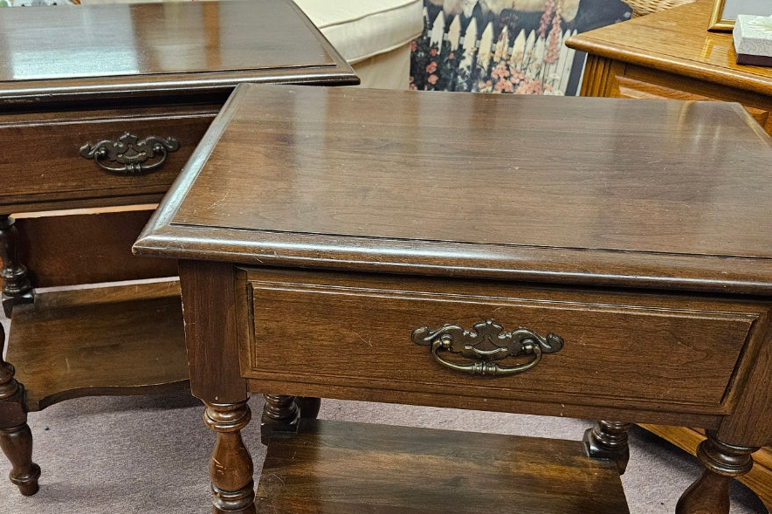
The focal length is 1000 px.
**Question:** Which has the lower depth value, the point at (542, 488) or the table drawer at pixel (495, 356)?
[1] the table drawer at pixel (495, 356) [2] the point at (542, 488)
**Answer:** 1

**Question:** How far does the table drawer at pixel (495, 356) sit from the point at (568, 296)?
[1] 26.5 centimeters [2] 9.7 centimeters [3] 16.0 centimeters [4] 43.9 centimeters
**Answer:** 2

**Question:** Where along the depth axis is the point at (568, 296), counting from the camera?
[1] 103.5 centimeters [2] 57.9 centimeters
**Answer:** 1

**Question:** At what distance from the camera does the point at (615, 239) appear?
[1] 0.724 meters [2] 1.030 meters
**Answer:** 2

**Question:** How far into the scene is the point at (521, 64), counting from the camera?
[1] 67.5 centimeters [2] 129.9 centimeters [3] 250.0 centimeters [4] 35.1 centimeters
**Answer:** 3

